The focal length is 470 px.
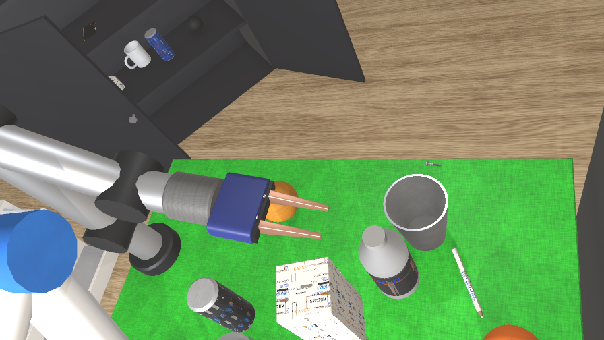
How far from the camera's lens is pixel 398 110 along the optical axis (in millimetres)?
1752

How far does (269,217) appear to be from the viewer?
83.1cm

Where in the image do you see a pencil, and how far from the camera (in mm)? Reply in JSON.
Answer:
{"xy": [467, 282], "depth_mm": 692}

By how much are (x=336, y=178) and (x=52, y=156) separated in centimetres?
46.6

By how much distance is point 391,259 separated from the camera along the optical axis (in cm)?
62.2

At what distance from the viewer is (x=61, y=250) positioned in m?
0.553

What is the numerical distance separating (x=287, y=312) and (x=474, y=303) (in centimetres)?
27.9

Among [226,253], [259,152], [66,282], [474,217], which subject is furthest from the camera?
[259,152]

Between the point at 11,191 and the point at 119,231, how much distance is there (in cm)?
190.9

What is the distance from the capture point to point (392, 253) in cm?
62.1

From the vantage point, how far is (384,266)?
0.625 meters

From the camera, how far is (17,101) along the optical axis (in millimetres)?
1537

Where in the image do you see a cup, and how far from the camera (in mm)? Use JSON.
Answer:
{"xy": [418, 210], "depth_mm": 763}

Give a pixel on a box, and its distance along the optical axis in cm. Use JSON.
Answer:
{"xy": [318, 301], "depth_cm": 57.7}

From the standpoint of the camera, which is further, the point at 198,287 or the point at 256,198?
the point at 198,287

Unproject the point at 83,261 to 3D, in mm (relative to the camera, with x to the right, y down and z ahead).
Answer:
(-879, 367, 1904)

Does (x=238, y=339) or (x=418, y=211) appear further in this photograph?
(x=418, y=211)

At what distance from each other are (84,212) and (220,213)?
0.817 ft

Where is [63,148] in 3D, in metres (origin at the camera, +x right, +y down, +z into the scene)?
(-0.324, -0.030, 0.644)

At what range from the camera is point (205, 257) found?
88.8 cm

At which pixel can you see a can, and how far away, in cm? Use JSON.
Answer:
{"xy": [220, 304], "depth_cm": 69.6}
